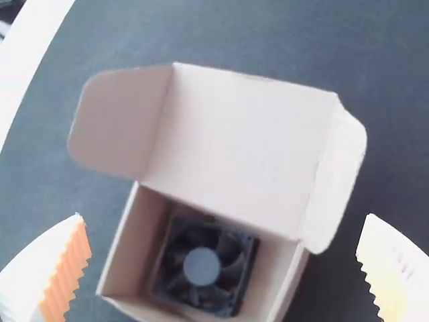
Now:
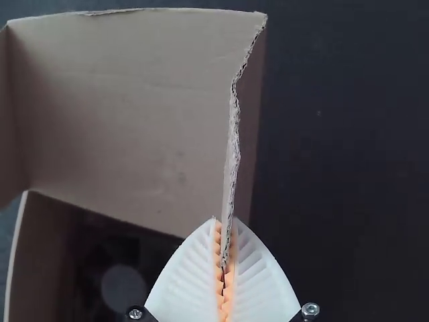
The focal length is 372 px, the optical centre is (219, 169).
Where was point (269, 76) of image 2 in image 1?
hidden
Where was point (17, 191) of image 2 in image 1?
[131, 185]
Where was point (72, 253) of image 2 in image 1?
[161, 236]
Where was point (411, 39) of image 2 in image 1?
out of view
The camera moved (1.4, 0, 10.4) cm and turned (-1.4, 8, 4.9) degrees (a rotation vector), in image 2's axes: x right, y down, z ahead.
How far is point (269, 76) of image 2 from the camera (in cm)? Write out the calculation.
Match in image 1: hidden, so can't triangulate
Estimated depth ≈ 32.7 cm
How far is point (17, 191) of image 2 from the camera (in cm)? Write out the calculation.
Match in image 1: (131, 185)
Lens distortion: too large to triangulate
Estimated depth ≈ 22.7 cm
